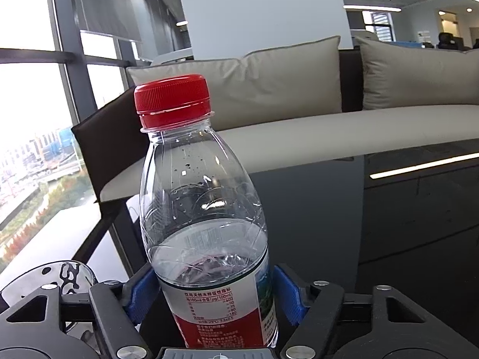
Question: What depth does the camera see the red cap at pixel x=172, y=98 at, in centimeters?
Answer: about 10.2 cm

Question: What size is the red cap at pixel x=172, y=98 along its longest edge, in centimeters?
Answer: about 3.0 cm

